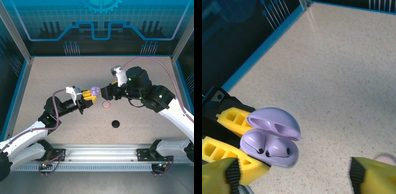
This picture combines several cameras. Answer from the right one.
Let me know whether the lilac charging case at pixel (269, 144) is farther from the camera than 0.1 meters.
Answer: Yes.
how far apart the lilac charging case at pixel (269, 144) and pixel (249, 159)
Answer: ~0.025 meters.
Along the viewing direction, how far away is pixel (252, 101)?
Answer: ~0.616 meters.
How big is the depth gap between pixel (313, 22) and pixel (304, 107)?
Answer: ~0.200 meters.
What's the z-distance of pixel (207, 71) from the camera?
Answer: ~0.677 meters.
